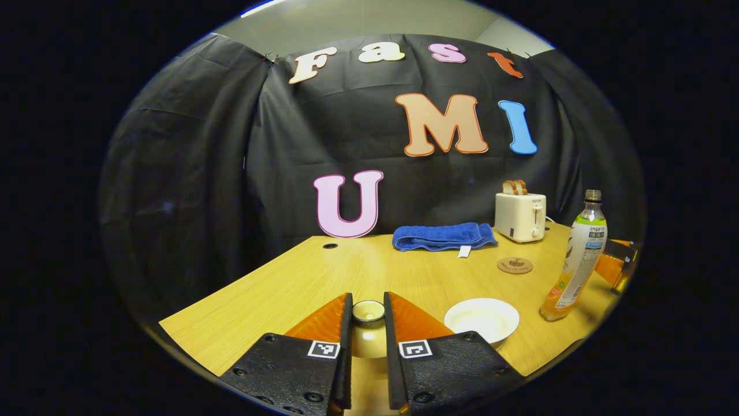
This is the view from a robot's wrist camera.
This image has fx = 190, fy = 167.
For the surface at (x=395, y=174) and the surface at (x=318, y=306), how much farther from the camera is the first?
Answer:
42.1 cm
What's the z-distance of the surface at (x=318, y=99) from the camera?
Answer:
68.1 cm
Under 98 cm from the camera, the surface at (x=365, y=264)? Yes or no?
Answer:
Yes
